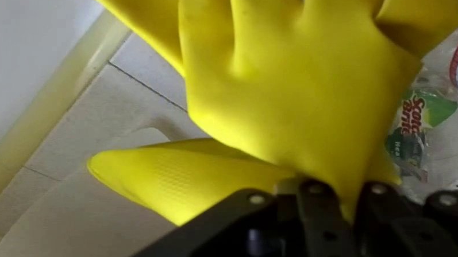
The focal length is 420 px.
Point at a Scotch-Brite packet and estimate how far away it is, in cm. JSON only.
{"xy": [428, 108], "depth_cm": 39.2}
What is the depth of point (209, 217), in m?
0.111
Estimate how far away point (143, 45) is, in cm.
30.2
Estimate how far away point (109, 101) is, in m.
0.319
